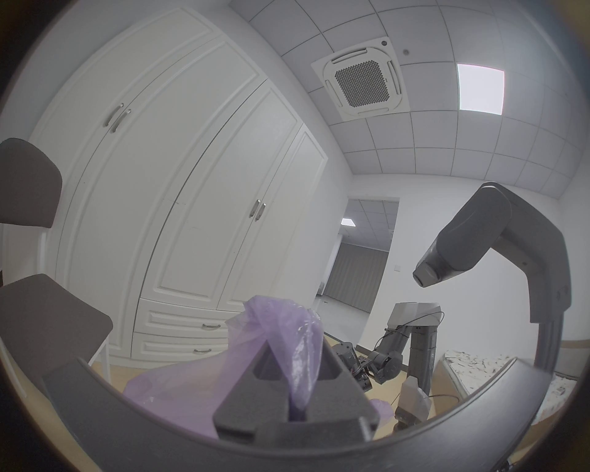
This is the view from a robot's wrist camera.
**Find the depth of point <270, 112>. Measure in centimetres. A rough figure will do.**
Measured from the camera, point <270, 112> is 80cm away.

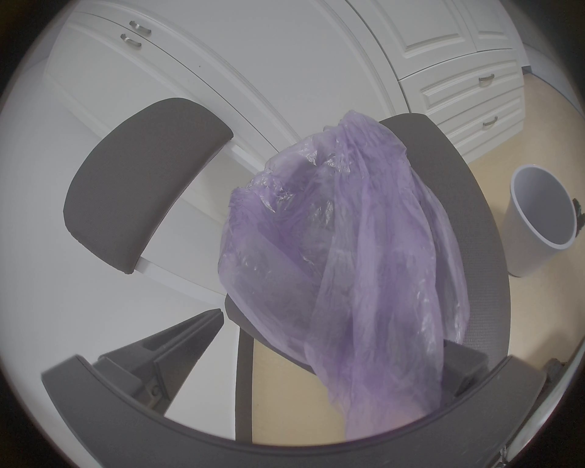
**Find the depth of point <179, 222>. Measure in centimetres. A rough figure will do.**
Measured from the camera, point <179, 222> is 64cm away.

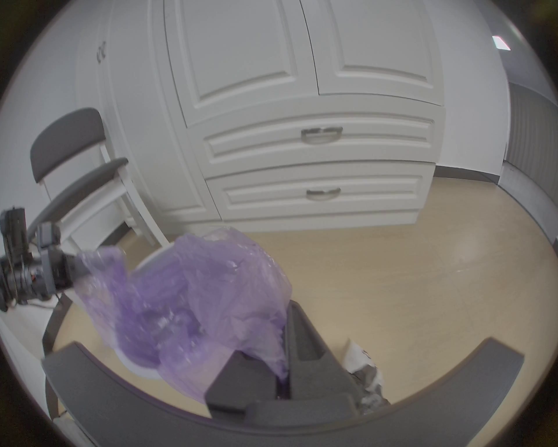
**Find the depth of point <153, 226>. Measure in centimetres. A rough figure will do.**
Measured from the camera, point <153, 226> is 38cm away.

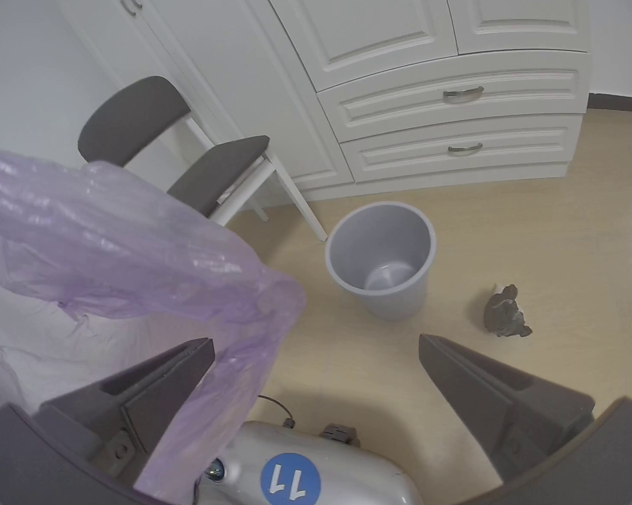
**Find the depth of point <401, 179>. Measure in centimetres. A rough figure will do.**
Measured from the camera, point <401, 179> is 76cm away.

